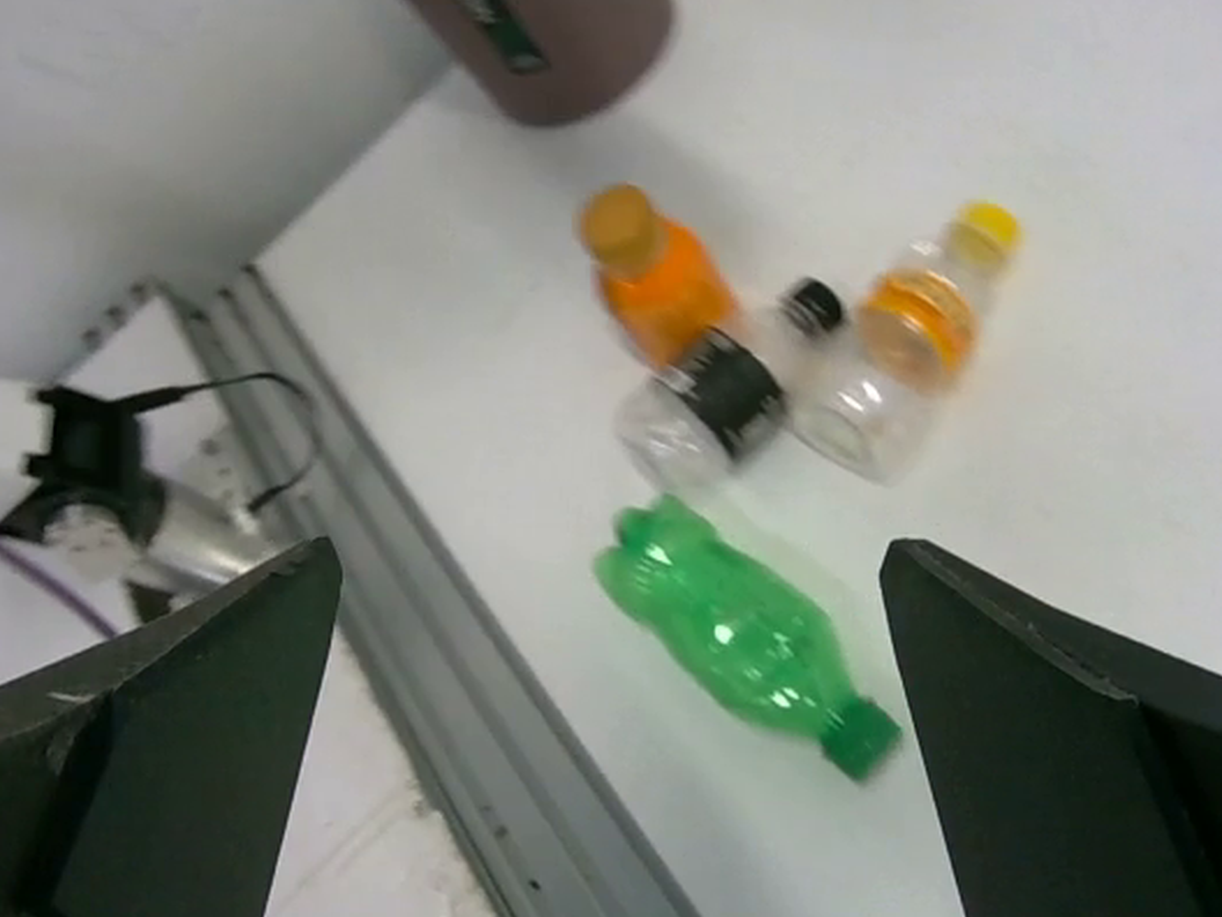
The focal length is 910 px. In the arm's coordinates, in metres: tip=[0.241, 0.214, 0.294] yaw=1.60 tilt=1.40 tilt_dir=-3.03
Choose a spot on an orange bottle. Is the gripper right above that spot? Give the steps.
Orange bottle: at (656, 285)
Spot straight below the gripper: (910, 806)
Offset right in the picture ≈ -0.070 m
Offset up in the picture ≈ 0.237 m
Picture right, in the arm's axes = (cos(yaw), sin(yaw)) = (cos(1.60), sin(1.60)) = (-0.029, 1.000)
Picture up, in the arm's axes = (-sin(yaw), cos(yaw)) = (-1.000, -0.029)
Move = offset right · picture right + offset up · picture up = -0.070 · (-0.029, 1.000) + 0.237 · (-1.000, -0.029) = (-0.235, -0.077) m
New position = tip + move = (0.241, 0.214) + (-0.235, -0.077) = (0.006, 0.137) m
Distance to move = √((-0.235)² + (-0.077)²) = 0.247 m
Lined up (within 0.02 m)? 0.247 ≥ 0.02, so no
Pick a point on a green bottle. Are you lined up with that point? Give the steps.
Green bottle: at (737, 633)
Spot straight below the gripper: (910, 806)
Offset right in the picture ≈ -0.054 m
Offset up in the picture ≈ 0.068 m
Picture right, in the arm's axes = (cos(yaw), sin(yaw)) = (cos(1.60), sin(1.60)) = (-0.029, 1.000)
Picture up, in the arm's axes = (-sin(yaw), cos(yaw)) = (-1.000, -0.029)
Move = offset right · picture right + offset up · picture up = -0.054 · (-0.029, 1.000) + 0.068 · (-1.000, -0.029) = (-0.066, -0.056) m
New position = tip + move = (0.241, 0.214) + (-0.066, -0.056) = (0.175, 0.158) m
Distance to move = √((-0.066)² + (-0.056)²) = 0.087 m
Lined up (within 0.02 m)? 0.087 ≥ 0.02, so no
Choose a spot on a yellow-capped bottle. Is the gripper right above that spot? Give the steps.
Yellow-capped bottle: at (910, 329)
Spot straight below the gripper: (910, 806)
Offset right in the picture ≈ 0.043 m
Offset up in the picture ≈ 0.195 m
Picture right, in the arm's axes = (cos(yaw), sin(yaw)) = (cos(1.60), sin(1.60)) = (-0.029, 1.000)
Picture up, in the arm's axes = (-sin(yaw), cos(yaw)) = (-1.000, -0.029)
Move = offset right · picture right + offset up · picture up = 0.043 · (-0.029, 1.000) + 0.195 · (-1.000, -0.029) = (-0.196, 0.037) m
New position = tip + move = (0.241, 0.214) + (-0.196, 0.037) = (0.045, 0.251) m
Distance to move = √((-0.196)² + 0.037²) = 0.199 m
Lined up (within 0.02 m)? 0.199 ≥ 0.02, so no
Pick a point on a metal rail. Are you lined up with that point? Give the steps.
Metal rail: at (447, 670)
Spot straight below the gripper: (910, 806)
Offset right in the picture ≈ -0.240 m
Offset up in the picture ≈ 0.088 m
Picture right, in the arm's axes = (cos(yaw), sin(yaw)) = (cos(1.60), sin(1.60)) = (-0.029, 1.000)
Picture up, in the arm's axes = (-sin(yaw), cos(yaw)) = (-1.000, -0.029)
Move = offset right · picture right + offset up · picture up = -0.240 · (-0.029, 1.000) + 0.088 · (-1.000, -0.029) = (-0.081, -0.243) m
New position = tip + move = (0.241, 0.214) + (-0.081, -0.243) = (0.160, -0.029) m
Distance to move = √((-0.081)² + (-0.243)²) = 0.256 m
Lined up (within 0.02 m)? 0.256 ≥ 0.02, so no
